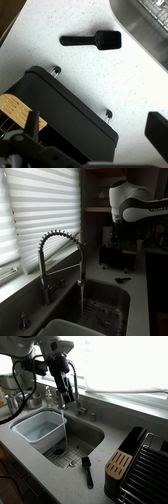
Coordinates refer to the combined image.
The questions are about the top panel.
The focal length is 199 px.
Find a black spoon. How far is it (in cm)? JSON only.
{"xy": [93, 40], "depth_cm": 45.0}
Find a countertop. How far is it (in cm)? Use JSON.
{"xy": [140, 78], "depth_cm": 48.2}
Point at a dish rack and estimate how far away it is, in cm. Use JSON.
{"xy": [69, 114], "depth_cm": 46.3}
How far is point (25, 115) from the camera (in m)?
0.419
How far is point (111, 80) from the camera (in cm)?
51.2
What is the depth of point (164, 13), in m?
0.579
